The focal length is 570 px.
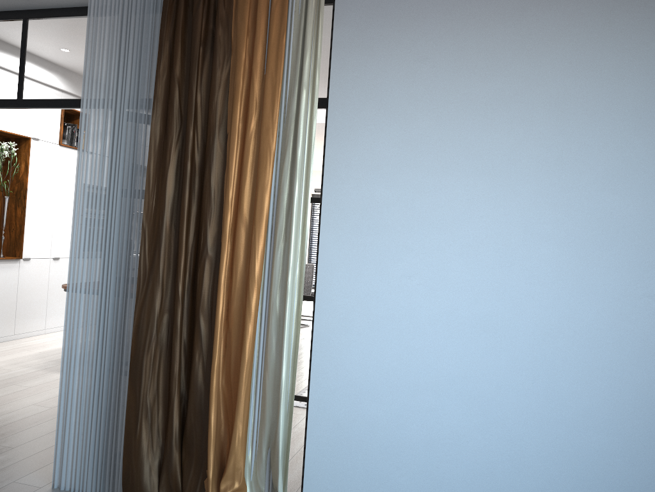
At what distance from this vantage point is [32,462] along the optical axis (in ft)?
10.9

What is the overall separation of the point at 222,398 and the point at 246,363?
255 millimetres

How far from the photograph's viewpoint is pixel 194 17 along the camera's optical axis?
9.16 ft

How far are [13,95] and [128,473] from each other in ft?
7.79

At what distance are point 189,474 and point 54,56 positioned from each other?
8.36 feet

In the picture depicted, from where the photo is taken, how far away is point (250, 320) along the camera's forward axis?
2646 mm

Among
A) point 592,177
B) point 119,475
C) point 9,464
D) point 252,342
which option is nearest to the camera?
point 592,177

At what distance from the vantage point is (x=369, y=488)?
263cm

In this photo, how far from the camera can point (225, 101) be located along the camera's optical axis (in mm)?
2800

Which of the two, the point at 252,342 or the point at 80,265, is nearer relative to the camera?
the point at 252,342

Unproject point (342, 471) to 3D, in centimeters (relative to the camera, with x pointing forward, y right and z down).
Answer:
(266, 7, 113)

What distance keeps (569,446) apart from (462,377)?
51 cm

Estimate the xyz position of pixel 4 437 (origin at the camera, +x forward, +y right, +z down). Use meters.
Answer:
(3.67, -2.09, 1.33)

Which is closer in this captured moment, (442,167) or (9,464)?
(442,167)

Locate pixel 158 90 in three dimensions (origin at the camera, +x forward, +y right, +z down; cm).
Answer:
(281, -83, -70)

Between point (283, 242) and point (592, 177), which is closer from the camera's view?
point (592, 177)

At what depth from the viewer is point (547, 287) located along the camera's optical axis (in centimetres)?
245

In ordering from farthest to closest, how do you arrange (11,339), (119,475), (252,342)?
(11,339) > (119,475) > (252,342)

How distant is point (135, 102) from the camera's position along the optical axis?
117 inches

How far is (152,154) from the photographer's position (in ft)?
9.15

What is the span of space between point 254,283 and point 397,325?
694 millimetres

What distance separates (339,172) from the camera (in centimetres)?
271

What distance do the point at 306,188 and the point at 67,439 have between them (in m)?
1.85
